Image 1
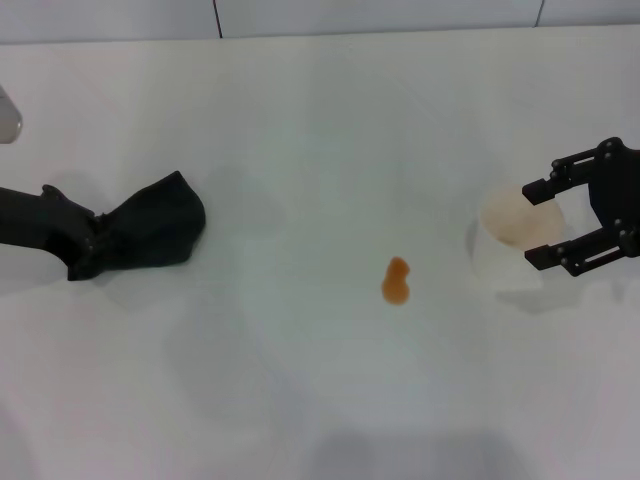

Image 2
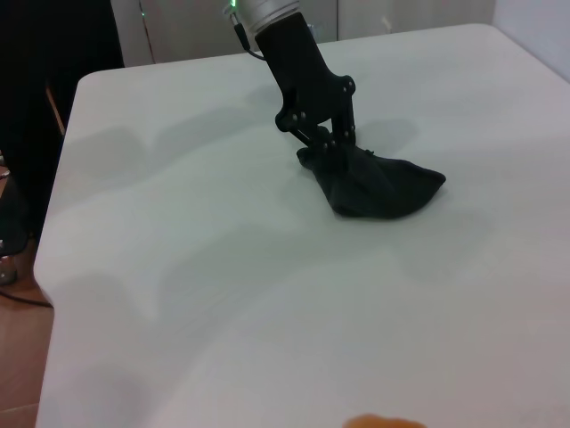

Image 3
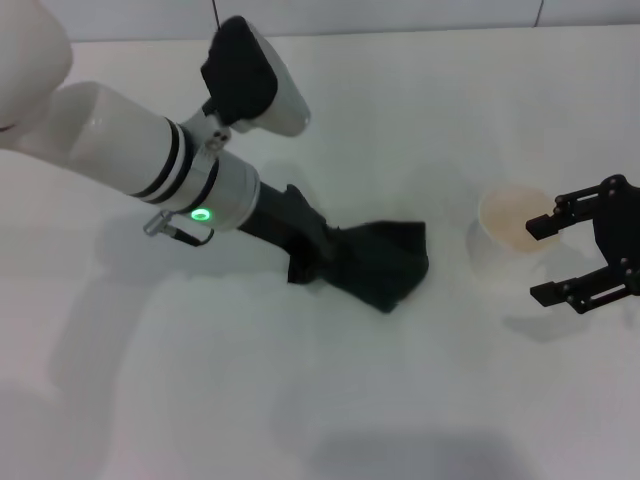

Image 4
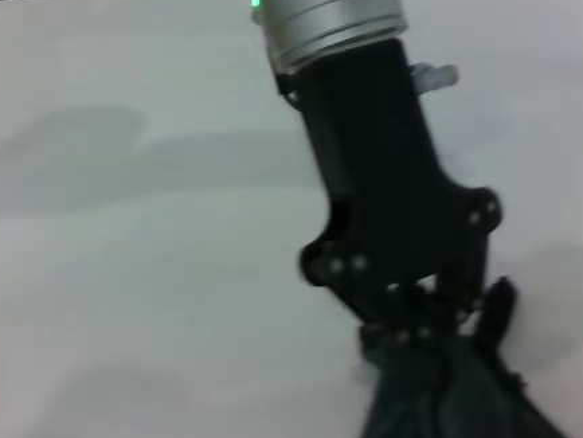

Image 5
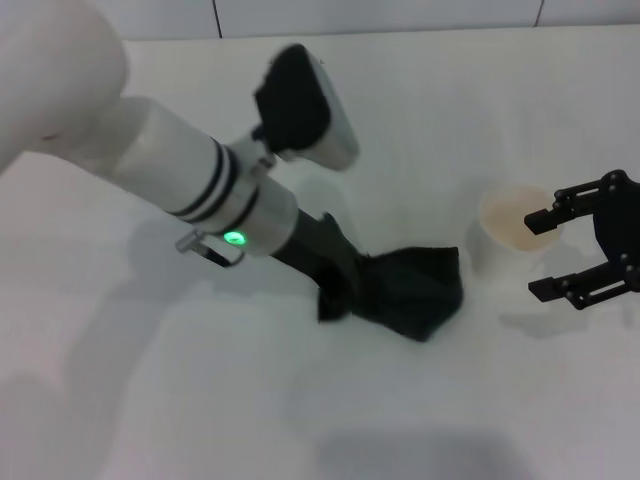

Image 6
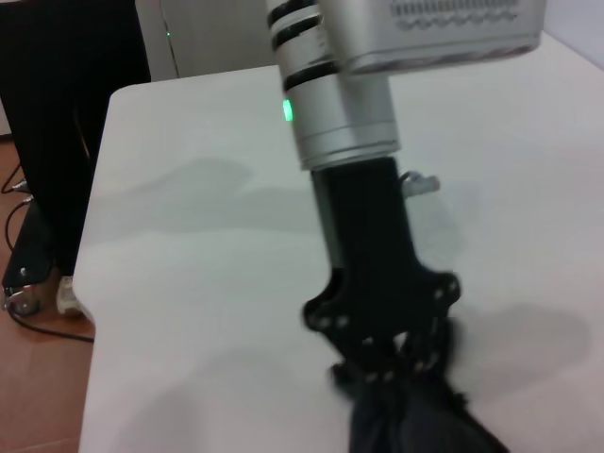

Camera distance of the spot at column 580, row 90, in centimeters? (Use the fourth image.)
55.9 cm

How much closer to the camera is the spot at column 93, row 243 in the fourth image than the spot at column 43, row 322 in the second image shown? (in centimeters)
91.9 cm

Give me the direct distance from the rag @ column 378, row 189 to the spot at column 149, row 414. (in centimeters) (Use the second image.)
26.0 cm

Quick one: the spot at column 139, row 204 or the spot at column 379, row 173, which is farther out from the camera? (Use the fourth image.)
the spot at column 139, row 204

